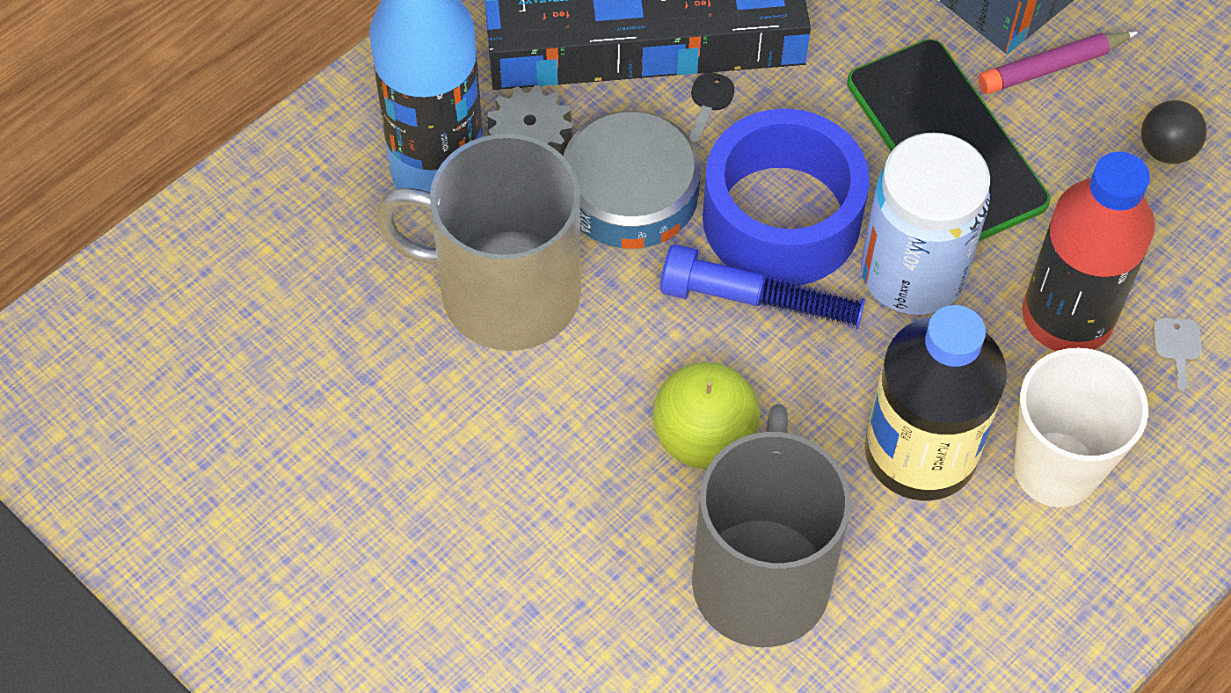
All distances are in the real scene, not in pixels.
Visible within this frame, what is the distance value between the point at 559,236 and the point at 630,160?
127 mm

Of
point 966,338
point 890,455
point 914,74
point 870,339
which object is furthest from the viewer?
point 914,74

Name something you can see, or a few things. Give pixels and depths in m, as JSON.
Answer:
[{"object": "bottle", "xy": [935, 404], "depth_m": 1.140}, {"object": "bolt", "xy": [750, 288], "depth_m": 1.270}]

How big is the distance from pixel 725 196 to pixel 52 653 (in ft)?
1.532

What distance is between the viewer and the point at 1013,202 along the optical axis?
132.0cm

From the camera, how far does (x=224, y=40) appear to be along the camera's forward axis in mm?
2459

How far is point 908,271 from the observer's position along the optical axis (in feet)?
4.077

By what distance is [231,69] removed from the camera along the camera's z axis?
243.8 cm

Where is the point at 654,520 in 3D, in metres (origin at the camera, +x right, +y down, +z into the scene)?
(0.022, 0.100, 1.222)

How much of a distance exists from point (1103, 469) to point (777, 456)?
0.182m

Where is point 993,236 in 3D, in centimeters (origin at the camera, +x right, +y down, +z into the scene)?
(23.4, -6.8, 131.8)

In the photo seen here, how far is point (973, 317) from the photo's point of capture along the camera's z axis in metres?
1.126

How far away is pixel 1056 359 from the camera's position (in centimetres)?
118.5

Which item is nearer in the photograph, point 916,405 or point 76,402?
point 916,405

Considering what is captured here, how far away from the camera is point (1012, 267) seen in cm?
130.6

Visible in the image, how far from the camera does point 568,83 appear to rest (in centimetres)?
137.1

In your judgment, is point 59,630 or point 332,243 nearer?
point 59,630

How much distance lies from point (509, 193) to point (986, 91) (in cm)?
32.2
